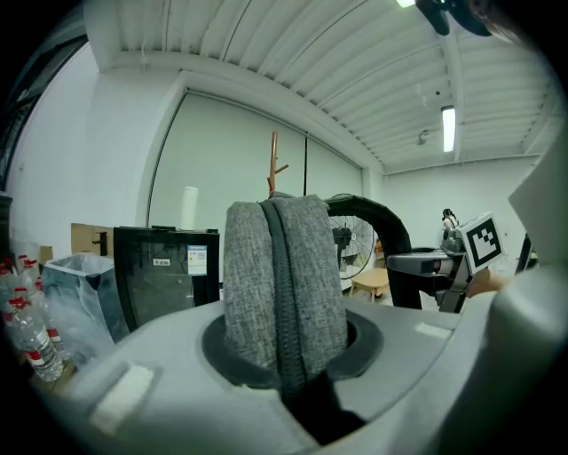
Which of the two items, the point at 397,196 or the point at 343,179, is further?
the point at 397,196

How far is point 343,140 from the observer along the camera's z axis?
6.703 ft

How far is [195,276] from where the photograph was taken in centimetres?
40.5

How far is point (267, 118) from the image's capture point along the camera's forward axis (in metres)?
1.486

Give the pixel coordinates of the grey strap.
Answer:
(285,285)

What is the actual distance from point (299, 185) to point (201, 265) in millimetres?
1593

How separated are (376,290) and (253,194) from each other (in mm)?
1915

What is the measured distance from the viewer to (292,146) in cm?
170.5

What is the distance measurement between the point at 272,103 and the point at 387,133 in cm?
215.9

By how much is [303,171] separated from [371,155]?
6.952 feet

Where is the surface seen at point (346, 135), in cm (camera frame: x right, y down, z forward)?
(111.6, -163.4, 204.4)

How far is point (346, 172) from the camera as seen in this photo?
8.038ft

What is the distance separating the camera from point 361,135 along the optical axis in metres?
2.087

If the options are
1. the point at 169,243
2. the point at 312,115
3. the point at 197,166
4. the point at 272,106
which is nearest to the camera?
the point at 169,243

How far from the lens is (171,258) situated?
0.362 m

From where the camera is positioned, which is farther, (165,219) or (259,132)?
(259,132)

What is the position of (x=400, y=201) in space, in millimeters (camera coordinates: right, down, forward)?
(3148, -655, 2958)

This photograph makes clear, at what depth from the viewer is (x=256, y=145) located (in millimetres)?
1414
